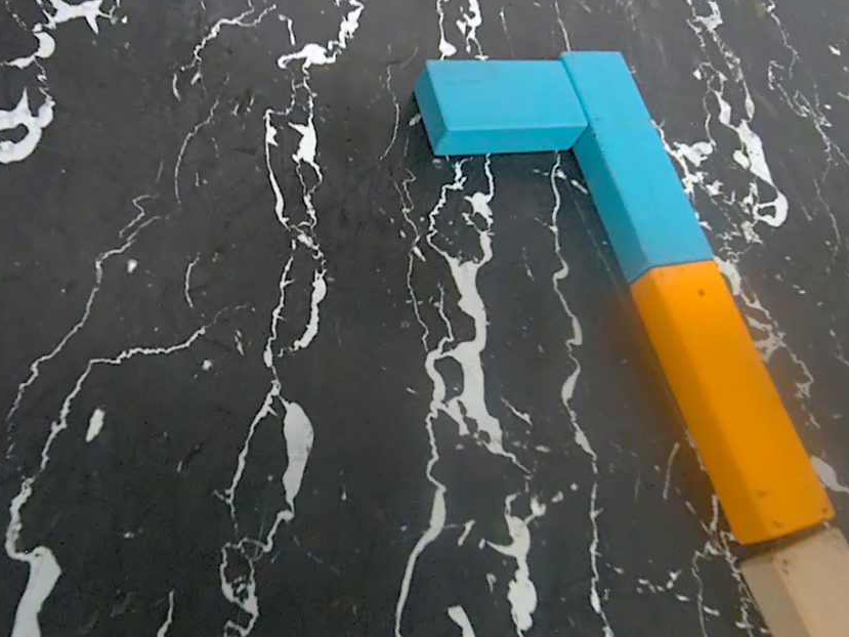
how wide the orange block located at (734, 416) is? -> 3.1 cm
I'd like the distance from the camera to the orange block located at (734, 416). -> 21.7 cm
